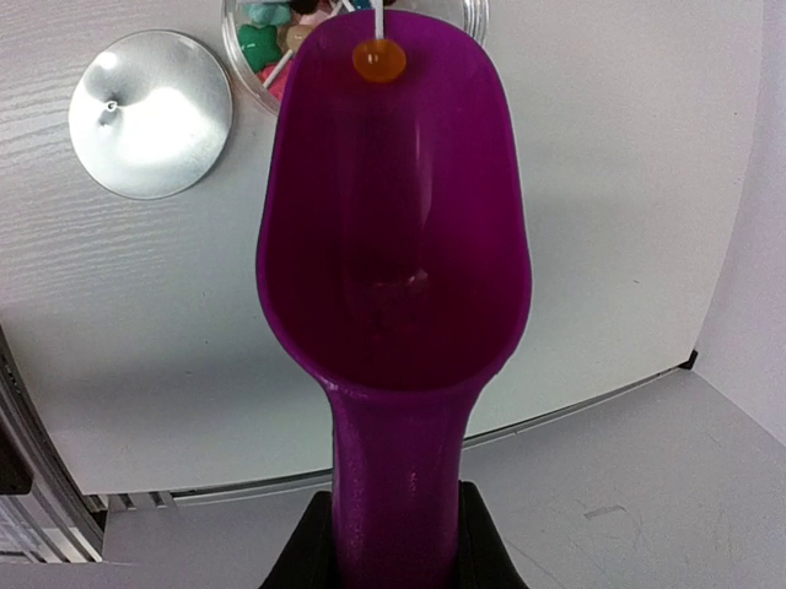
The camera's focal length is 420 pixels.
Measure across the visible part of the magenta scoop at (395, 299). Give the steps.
True span: about 5.1 cm
Endpoints: (260, 299), (531, 299)
Span in pixels = 531 - 260 = 271 px
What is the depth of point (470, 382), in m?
0.071
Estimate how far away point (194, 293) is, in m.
0.225
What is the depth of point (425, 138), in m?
0.110
